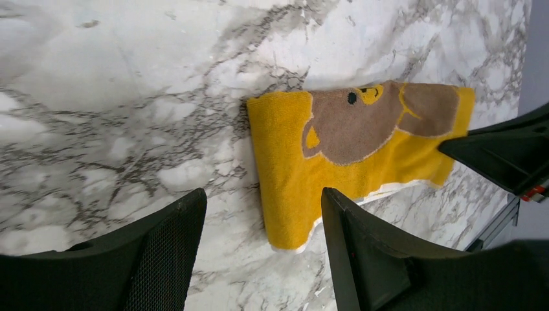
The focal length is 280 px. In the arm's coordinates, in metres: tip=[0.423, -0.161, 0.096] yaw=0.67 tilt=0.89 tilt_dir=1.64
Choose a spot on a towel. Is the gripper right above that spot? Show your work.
Towel: at (349, 139)
Where the gripper would land: (205, 167)
Error right in the image ≈ 0.136 m
Error up in the image ≈ 0.016 m
Image right, in the arm's axes = (cos(yaw), sin(yaw)) = (cos(0.67), sin(0.67)) = (0.784, 0.621)
Image up, in the arm's axes = (-sin(yaw), cos(yaw)) = (-0.621, 0.784)
Move = error right · image right + error up · image up = 0.136 · (0.784, 0.621) + 0.016 · (-0.621, 0.784) = (0.097, 0.097) m
Target = tip + move = (0.423, -0.161) + (0.097, 0.097) = (0.520, -0.064) m
Distance to move = √(0.097² + 0.097²) = 0.137 m
Lined up (within 0.02 m)? 0.137 ≥ 0.02, so no
